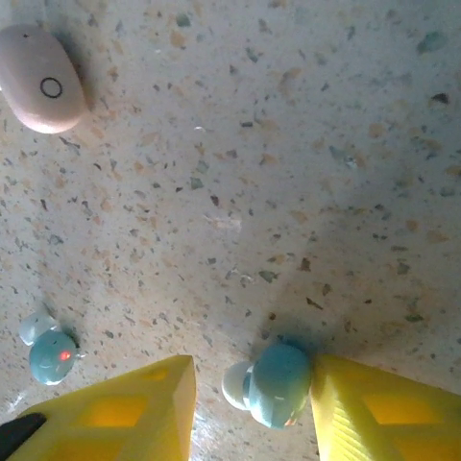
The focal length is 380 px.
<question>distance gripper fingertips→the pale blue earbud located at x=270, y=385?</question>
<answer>1 centimeter away.</answer>
